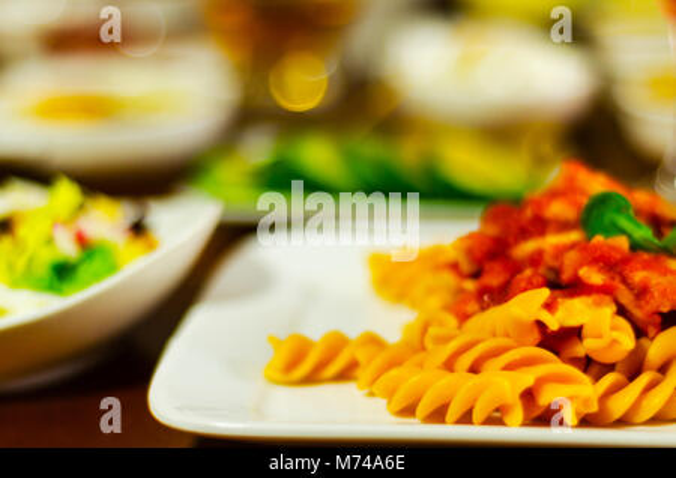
End to end, the blurred background dish @ <485, 72> spans about 10.5cm.
The distance from the blurred background dish @ <485, 72> to the spiral pasta @ <517, 361> is 29.7cm.
